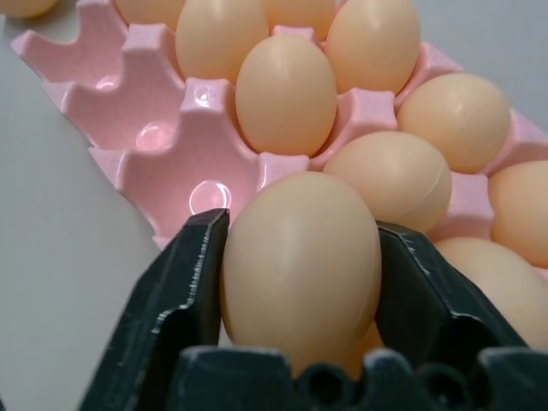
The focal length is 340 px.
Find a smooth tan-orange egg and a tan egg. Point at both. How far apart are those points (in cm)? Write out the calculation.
Smooth tan-orange egg: pixel (373, 38), depth ≈ 13.4 cm
Tan egg: pixel (398, 173), depth ≈ 10.5 cm
Difference in the image plane ≈ 5.7 cm
Depth difference = 13.4 - 10.5 = 2.9 cm
Distance = sqrt(difference in the image plane^2 + depth difference^2) = sqrt(5.7^2 + 2.9^2) = 6.4 cm
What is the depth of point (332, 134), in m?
0.14
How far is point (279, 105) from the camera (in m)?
0.12
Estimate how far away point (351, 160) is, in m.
0.11
